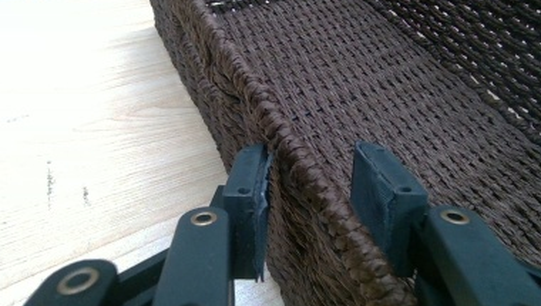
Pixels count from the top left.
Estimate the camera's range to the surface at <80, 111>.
253 mm.
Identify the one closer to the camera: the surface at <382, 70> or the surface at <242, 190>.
The surface at <242, 190>.
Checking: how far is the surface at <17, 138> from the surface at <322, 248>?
253 mm.
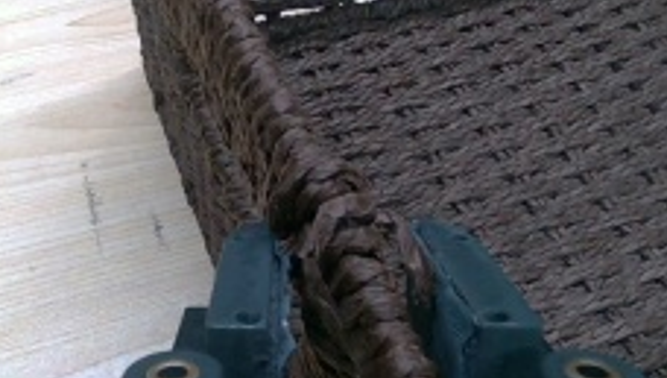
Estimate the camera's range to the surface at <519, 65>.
258 mm.
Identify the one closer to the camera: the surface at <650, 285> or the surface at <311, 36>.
The surface at <650, 285>.
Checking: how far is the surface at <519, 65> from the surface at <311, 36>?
82 mm.
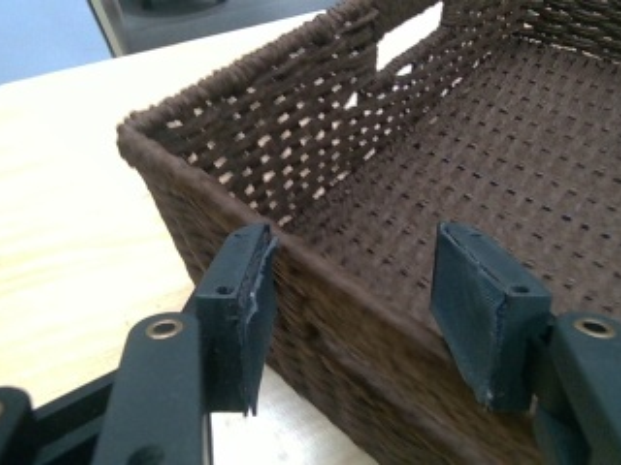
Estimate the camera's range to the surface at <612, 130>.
303 mm.
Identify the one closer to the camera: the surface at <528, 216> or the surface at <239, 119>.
The surface at <239, 119>.
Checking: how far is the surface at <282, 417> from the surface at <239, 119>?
145 mm.
